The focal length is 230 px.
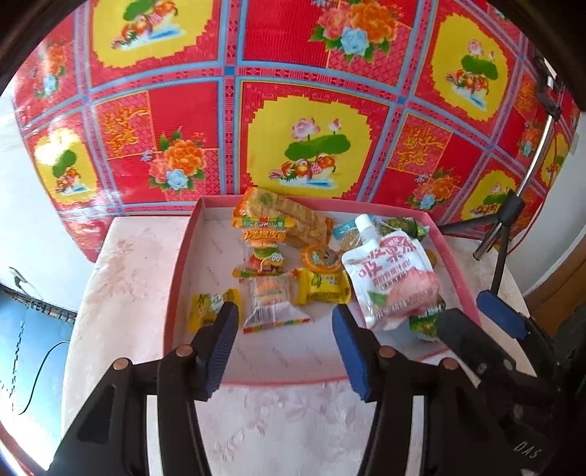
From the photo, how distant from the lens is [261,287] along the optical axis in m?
0.167

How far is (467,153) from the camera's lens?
7.18 inches

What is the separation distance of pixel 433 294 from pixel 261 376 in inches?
5.70

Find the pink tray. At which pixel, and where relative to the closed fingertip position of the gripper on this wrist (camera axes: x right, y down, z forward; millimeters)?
(176, 293), offset (-81, 0, 22)

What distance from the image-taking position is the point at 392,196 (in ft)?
0.774

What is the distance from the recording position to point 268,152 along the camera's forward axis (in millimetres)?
191

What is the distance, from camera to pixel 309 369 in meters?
0.150

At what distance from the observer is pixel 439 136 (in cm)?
17.2

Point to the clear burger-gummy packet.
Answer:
(273, 304)

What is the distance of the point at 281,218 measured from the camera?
18.7 centimetres

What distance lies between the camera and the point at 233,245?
21.6cm

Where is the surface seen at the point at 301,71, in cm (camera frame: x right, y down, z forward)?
(1.3, -13.5, 13.5)

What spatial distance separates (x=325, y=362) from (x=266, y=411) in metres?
0.058

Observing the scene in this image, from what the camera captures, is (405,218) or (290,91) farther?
(405,218)

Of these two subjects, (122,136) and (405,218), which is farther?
(405,218)

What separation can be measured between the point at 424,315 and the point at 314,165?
0.557 ft

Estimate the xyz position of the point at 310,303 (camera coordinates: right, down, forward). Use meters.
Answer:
(0.021, 0.048, 0.186)

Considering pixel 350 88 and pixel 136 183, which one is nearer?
pixel 350 88

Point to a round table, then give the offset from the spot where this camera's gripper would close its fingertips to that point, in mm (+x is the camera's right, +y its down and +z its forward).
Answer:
[278,428], offset (-4, 92, -12)

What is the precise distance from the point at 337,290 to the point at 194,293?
0.394 ft

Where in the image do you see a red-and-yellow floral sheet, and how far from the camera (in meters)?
(311, 110), 0.162 meters
